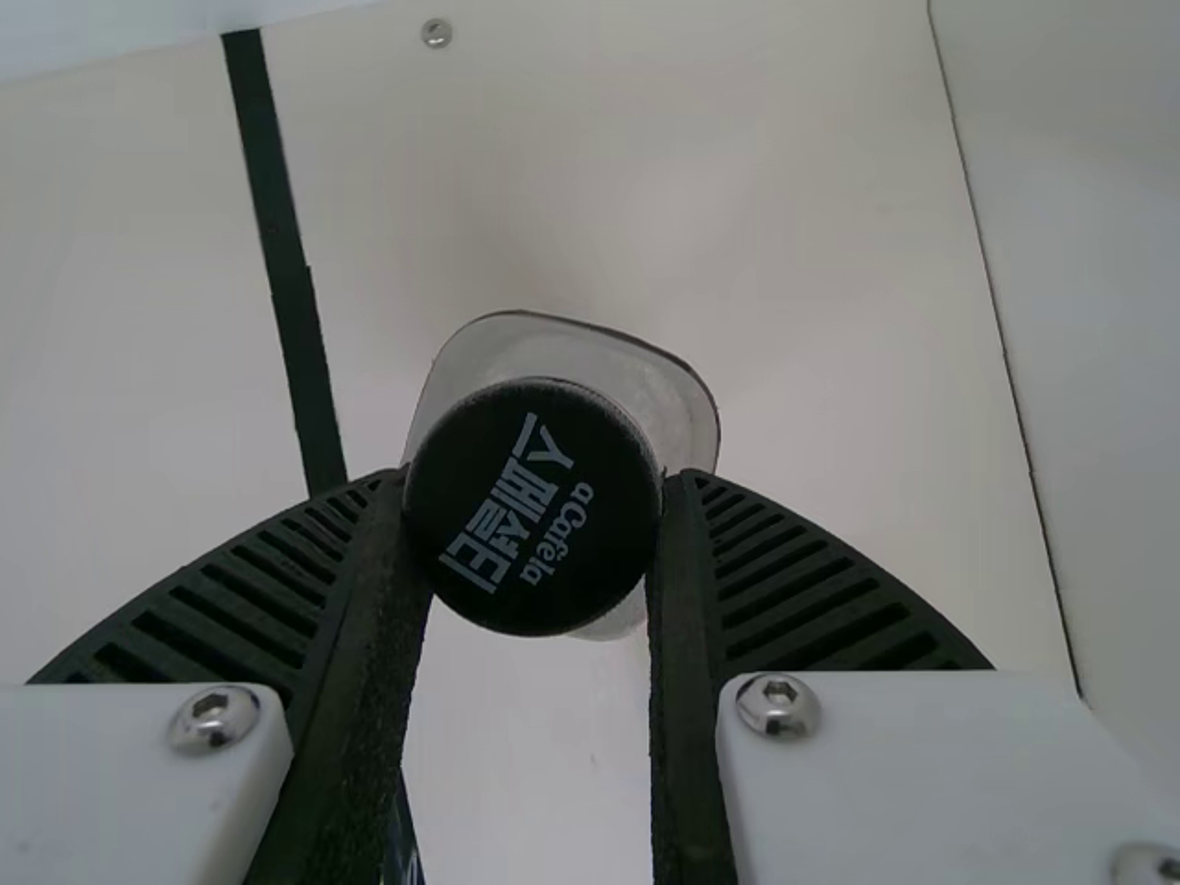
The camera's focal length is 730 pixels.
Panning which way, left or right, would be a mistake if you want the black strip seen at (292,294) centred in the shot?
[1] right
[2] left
1
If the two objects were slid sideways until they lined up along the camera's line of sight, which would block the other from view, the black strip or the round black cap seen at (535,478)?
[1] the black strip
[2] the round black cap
2
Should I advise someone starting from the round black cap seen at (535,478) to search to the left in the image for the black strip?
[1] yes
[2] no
1
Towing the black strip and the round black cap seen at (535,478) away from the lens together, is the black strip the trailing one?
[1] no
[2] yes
1
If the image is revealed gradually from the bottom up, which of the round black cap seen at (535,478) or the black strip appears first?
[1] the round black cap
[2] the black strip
1
